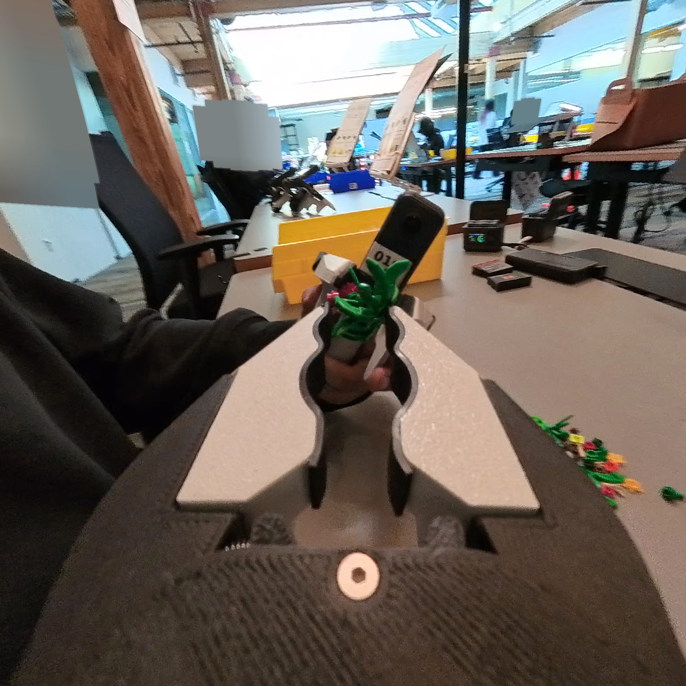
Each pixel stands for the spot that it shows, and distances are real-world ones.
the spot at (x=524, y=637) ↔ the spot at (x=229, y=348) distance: 13 in
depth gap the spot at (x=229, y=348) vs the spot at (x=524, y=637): 12 in
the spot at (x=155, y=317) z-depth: 16 in
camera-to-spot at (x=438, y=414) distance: 3 in
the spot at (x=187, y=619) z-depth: 2 in
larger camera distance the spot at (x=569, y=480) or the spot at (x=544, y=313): the spot at (x=544, y=313)
